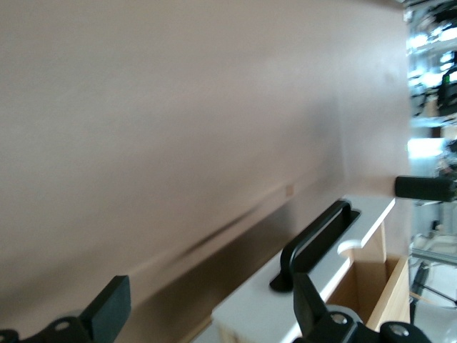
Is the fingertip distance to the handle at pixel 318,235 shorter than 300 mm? Yes.
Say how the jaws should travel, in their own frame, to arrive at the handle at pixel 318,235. Right 121 mm / down 31 mm / forward 183 mm.
